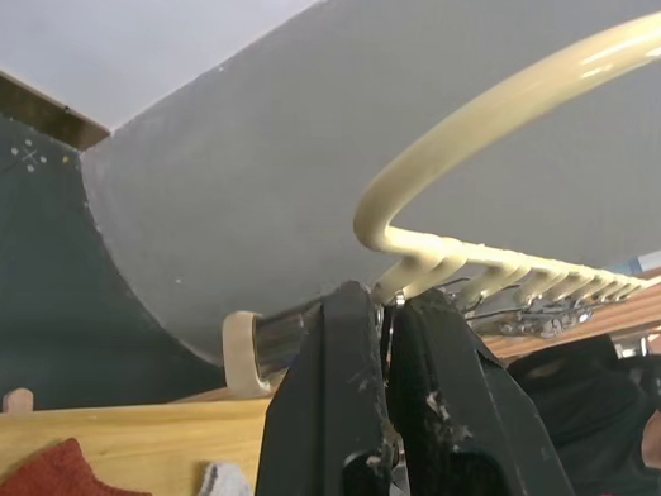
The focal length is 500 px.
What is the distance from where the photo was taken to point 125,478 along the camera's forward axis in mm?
276

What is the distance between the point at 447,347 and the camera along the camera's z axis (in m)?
0.07

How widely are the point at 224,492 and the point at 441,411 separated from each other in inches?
12.18

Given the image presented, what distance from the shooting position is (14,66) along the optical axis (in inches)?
36.62

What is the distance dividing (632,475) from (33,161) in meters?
1.35

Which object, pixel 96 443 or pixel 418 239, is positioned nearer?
pixel 418 239

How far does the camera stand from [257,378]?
0.10 meters

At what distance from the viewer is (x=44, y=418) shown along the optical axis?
9.93 inches

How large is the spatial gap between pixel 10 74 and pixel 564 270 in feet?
3.65

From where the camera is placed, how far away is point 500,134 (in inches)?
2.49

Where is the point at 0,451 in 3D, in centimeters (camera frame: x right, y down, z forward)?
(-15.4, 9.5, 23.0)

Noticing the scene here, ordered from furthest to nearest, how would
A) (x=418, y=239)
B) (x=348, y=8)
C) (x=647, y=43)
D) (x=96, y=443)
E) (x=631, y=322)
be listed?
(x=348, y=8)
(x=631, y=322)
(x=96, y=443)
(x=418, y=239)
(x=647, y=43)

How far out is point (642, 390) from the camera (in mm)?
917

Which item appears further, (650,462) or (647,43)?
(650,462)

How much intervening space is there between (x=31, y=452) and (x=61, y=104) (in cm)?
99.1

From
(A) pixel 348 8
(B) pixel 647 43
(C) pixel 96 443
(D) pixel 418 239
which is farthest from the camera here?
(A) pixel 348 8

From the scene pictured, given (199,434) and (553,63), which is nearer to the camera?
(553,63)

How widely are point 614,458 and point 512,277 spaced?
1032 mm

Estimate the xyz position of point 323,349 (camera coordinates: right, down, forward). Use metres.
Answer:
(-0.001, 0.015, 0.073)

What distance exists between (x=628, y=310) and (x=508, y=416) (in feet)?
1.43

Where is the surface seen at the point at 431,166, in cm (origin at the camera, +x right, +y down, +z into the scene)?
(1.3, -1.1, 6.6)

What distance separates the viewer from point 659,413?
0.92 m

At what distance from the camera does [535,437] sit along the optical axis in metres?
0.06
